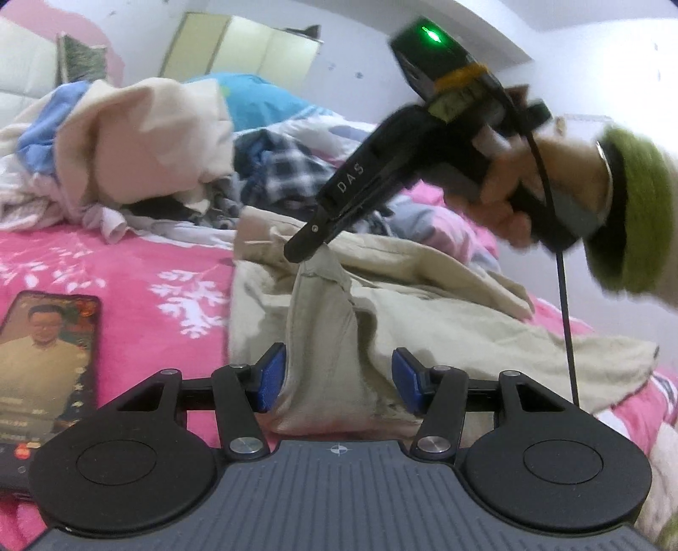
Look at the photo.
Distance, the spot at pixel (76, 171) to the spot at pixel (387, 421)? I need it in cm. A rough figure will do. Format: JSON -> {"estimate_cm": 44}
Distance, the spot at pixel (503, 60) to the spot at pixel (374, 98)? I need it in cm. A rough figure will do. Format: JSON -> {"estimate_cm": 131}
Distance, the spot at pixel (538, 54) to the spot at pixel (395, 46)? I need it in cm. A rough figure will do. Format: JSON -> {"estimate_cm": 286}
